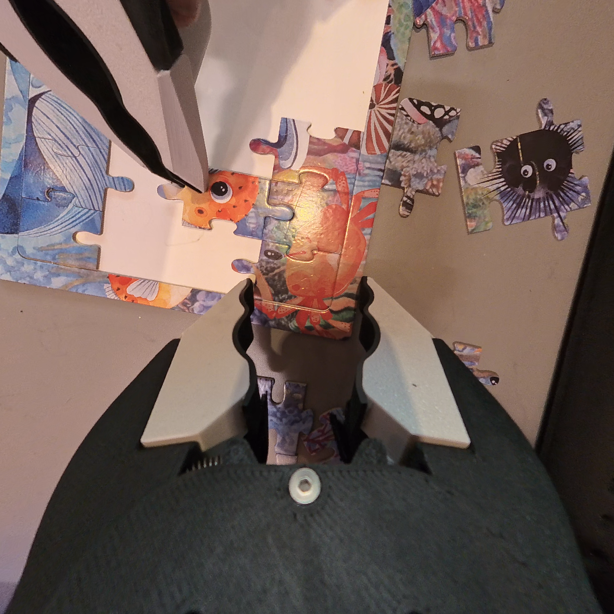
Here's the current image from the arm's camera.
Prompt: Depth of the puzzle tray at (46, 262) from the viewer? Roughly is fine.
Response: 15 cm

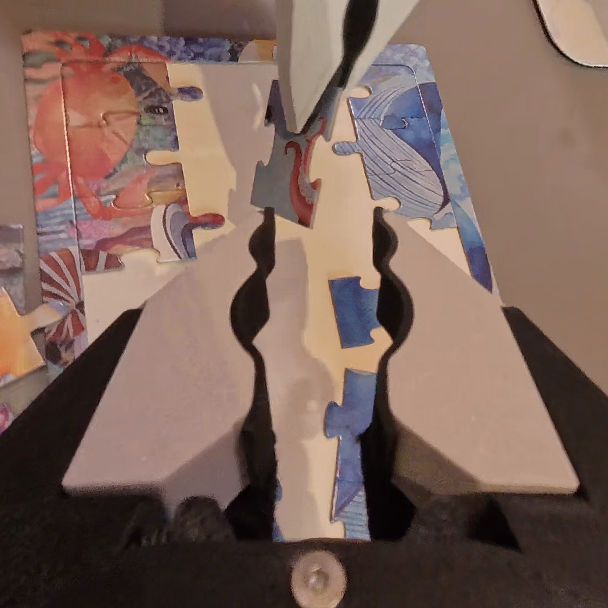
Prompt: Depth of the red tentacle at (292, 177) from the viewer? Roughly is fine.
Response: 16 cm

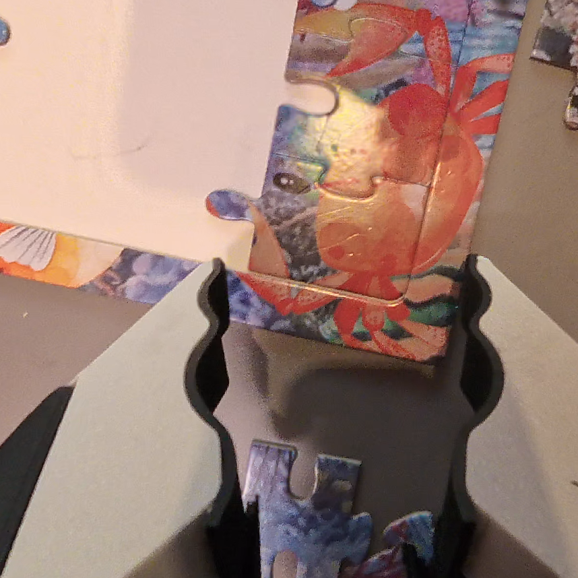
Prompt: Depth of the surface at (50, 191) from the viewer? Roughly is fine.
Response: 17 cm

